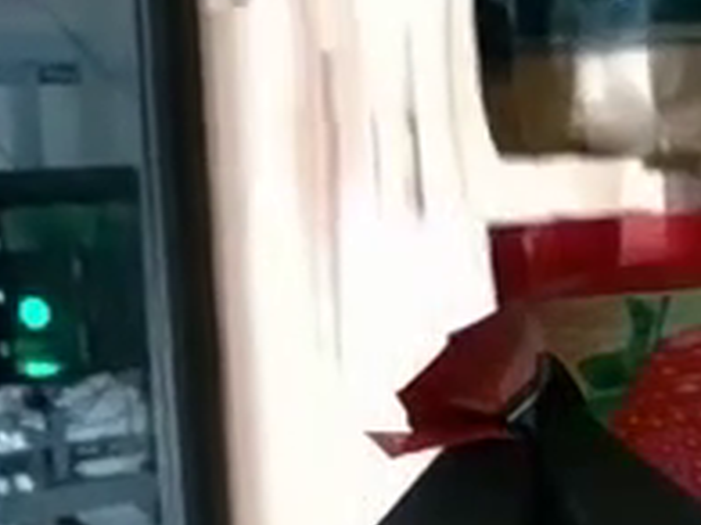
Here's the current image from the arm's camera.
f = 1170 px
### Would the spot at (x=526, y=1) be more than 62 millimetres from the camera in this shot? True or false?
True

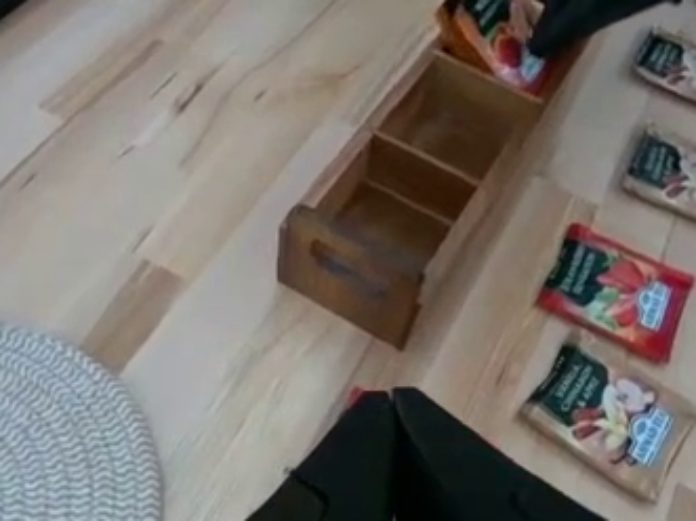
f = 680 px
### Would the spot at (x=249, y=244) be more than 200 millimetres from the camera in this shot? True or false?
True

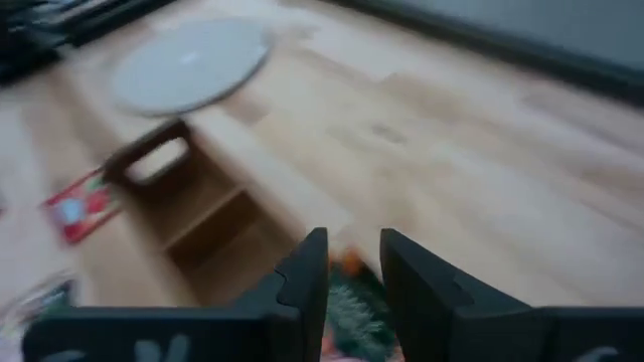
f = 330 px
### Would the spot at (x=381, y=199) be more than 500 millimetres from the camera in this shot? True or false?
False

